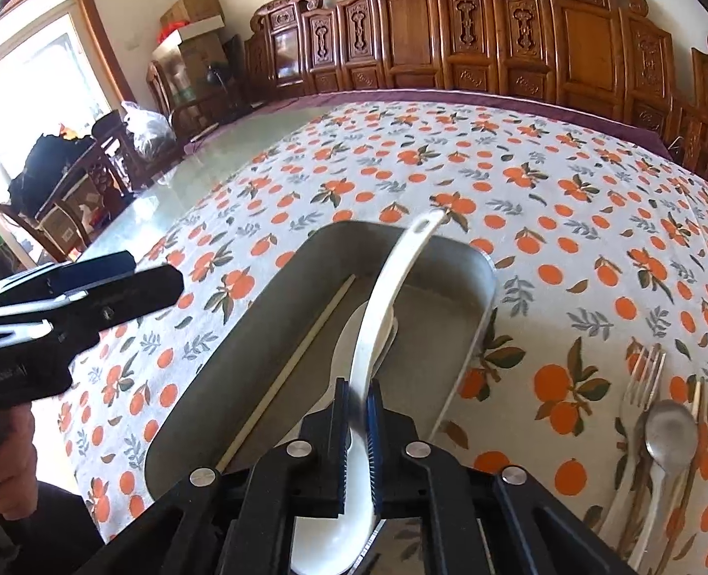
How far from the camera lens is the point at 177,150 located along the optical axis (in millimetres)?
1419

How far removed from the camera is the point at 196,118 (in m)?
1.345

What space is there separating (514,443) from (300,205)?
1.017 feet

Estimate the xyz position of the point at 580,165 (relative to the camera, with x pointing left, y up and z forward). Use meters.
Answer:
(-0.292, 0.167, 0.301)

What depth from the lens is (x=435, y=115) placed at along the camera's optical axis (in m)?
0.476

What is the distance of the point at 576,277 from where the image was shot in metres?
0.196

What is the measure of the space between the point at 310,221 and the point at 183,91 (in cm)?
179.3

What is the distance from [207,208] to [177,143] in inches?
55.59

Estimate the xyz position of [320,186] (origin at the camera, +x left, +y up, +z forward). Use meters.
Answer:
(0.041, 0.125, 0.365)

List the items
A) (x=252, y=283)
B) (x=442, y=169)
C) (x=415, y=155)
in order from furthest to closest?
(x=415, y=155) > (x=442, y=169) > (x=252, y=283)

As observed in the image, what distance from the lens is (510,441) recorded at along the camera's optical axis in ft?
0.452

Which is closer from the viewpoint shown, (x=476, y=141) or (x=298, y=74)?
(x=476, y=141)

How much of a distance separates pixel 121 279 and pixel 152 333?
0.685 feet

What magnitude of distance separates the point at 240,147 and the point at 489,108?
509 millimetres

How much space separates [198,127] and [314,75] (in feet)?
2.221

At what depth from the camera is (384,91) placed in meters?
1.077

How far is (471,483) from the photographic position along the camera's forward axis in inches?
2.56

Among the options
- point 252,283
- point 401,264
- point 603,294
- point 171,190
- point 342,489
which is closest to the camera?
point 342,489

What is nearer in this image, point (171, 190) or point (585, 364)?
point (585, 364)

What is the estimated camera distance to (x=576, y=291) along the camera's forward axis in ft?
0.618

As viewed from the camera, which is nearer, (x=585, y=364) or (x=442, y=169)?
(x=585, y=364)

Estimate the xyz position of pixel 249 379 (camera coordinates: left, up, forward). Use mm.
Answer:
(65, -56, 179)

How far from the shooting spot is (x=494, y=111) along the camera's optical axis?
18.12 inches
